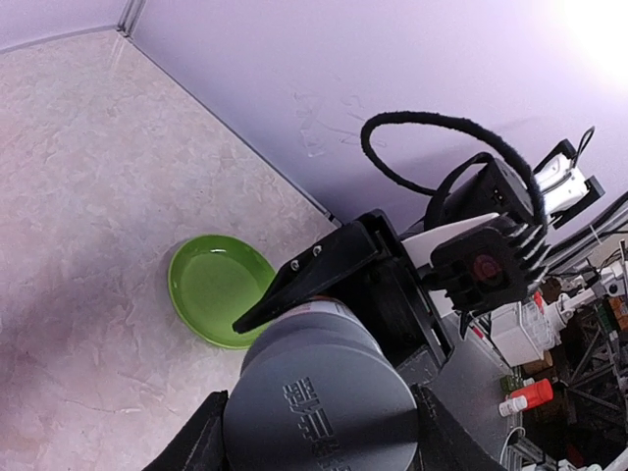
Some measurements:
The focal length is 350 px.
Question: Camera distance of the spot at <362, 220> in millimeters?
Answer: 185 mm

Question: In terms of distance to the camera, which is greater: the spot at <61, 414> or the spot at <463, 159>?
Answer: The spot at <463, 159>

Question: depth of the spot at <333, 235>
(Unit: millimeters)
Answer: 169 mm

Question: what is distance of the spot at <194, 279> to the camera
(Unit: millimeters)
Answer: 390 mm

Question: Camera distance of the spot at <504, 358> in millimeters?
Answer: 756 mm

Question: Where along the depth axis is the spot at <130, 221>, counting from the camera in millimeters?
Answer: 381 mm

